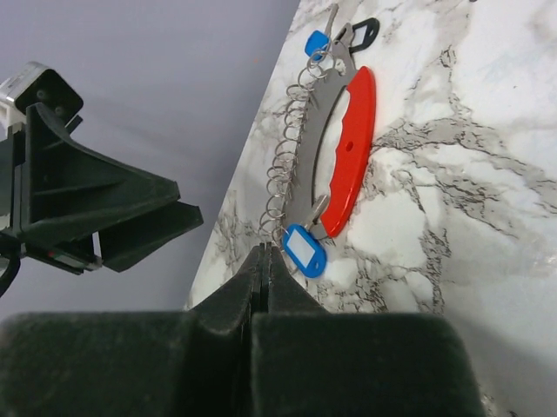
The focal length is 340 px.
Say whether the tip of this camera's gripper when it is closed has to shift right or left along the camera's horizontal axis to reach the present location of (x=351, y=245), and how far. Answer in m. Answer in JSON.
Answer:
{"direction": "right", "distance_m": 0.048}

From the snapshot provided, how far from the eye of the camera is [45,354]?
0.032 metres

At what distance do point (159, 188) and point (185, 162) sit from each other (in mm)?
240

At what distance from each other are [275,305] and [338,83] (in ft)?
0.700

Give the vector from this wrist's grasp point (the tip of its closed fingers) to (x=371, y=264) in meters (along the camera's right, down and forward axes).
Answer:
(0.055, 0.010, 0.037)

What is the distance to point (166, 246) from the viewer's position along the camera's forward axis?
0.460 m

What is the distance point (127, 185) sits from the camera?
20.4 centimetres

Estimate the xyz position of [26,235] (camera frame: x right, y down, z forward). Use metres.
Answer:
(-0.138, 0.014, 0.183)

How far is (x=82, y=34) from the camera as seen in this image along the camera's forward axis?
1.153 ft

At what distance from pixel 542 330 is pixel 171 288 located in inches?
17.75

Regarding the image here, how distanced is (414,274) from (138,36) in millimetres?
374

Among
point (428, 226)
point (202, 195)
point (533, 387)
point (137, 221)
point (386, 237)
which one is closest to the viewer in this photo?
point (533, 387)

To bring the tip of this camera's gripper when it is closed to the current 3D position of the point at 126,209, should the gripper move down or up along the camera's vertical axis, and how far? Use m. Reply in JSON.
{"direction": "up", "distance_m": 0.020}

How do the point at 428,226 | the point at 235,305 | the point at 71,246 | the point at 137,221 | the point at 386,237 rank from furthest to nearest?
1. the point at 137,221
2. the point at 71,246
3. the point at 386,237
4. the point at 428,226
5. the point at 235,305

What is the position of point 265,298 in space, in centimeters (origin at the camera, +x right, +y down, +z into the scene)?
(-0.4, 2.3, 9.0)

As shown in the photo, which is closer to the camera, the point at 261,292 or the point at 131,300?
the point at 261,292

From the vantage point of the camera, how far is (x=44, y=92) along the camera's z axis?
0.260 meters

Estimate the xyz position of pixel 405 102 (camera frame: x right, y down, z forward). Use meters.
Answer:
(0.071, -0.062, 0.195)

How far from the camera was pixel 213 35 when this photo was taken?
39.3cm

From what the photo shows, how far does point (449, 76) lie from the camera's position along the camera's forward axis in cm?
17.2

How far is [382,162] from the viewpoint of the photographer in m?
0.199

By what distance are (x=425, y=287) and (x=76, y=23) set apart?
40.5cm

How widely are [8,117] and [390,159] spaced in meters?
0.269

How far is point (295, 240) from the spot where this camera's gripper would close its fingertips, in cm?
9.7

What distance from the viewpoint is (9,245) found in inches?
8.04

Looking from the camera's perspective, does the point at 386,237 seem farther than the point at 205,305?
Yes

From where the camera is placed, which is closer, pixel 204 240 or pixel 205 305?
pixel 205 305
